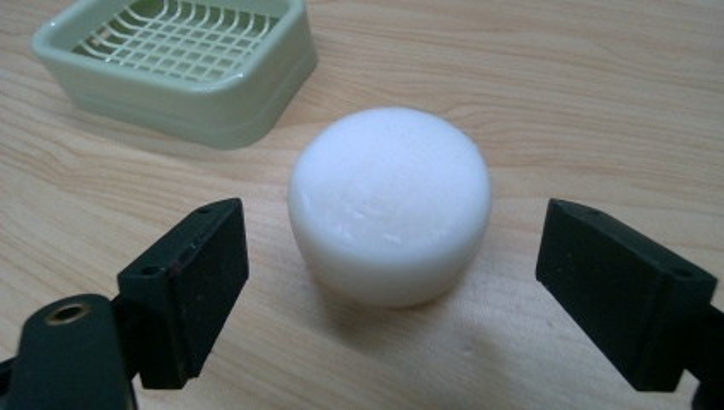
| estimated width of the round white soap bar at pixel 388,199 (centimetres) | 6.0 |
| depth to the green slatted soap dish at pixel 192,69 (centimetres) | 18.5 |
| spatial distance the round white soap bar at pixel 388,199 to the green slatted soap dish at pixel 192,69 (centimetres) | 13.6 |
